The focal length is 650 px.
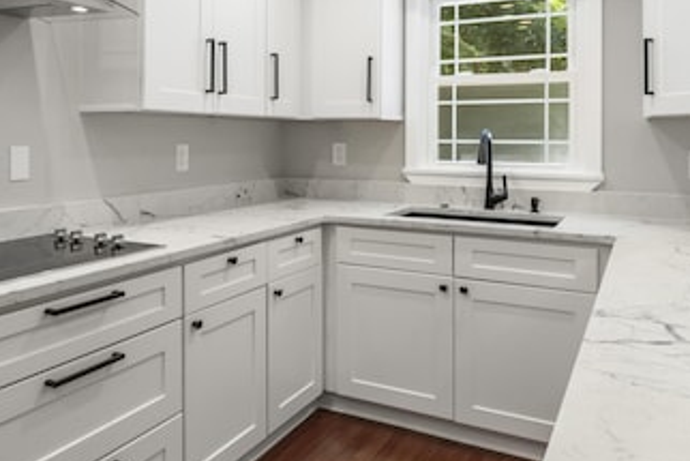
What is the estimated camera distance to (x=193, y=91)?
2551 millimetres

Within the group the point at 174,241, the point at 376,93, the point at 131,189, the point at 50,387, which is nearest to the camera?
the point at 50,387

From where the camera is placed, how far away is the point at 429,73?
3.43 meters

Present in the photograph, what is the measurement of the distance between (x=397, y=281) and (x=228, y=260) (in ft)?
2.70

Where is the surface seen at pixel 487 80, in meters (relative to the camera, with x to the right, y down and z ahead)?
(0.72, -0.76, 3.30)

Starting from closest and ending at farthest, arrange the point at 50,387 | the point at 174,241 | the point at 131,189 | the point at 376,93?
the point at 50,387 < the point at 174,241 < the point at 131,189 < the point at 376,93

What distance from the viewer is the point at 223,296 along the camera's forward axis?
225 centimetres

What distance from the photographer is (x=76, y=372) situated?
1.68m

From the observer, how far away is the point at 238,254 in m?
2.32

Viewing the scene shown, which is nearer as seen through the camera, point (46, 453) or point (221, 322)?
point (46, 453)

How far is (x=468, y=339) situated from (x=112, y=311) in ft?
4.76

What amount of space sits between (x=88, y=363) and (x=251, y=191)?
1763 mm

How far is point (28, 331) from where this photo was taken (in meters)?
1.56

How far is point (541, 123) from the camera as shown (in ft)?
10.5

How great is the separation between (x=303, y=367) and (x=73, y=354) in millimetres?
1278

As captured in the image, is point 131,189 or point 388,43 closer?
point 131,189

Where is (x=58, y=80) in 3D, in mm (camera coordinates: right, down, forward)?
(-1025, -540, 2325)

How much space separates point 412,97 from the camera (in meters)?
3.38

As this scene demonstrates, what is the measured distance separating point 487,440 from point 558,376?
1.41 ft

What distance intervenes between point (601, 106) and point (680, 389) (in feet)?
7.60

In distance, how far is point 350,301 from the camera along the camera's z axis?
290 centimetres

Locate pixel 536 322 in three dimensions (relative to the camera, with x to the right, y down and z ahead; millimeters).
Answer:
(739, 351, 2537)
